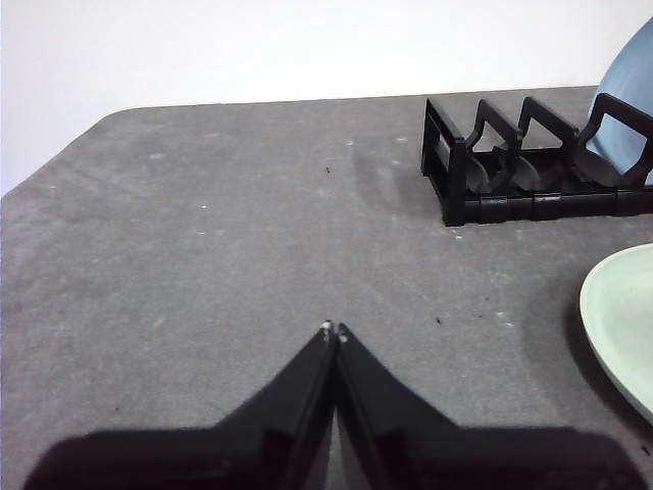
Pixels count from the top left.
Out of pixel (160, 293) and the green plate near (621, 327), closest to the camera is the green plate near (621, 327).
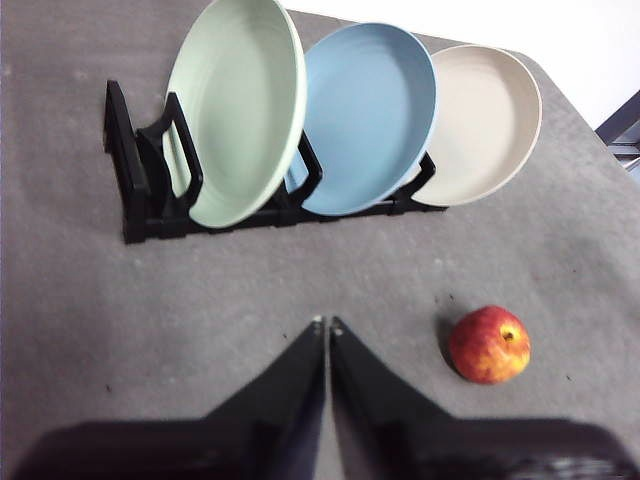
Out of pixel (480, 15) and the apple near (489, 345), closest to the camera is the apple near (489, 345).
